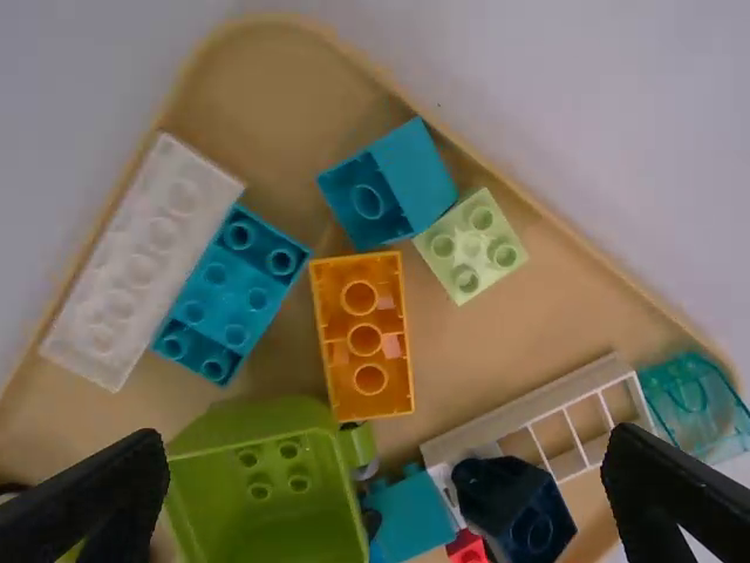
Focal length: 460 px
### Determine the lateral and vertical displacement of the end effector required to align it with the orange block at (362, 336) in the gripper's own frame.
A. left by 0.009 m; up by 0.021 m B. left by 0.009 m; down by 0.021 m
B

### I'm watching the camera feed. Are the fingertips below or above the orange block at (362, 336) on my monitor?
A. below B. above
A

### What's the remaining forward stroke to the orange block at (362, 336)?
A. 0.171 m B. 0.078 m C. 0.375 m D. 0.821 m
B

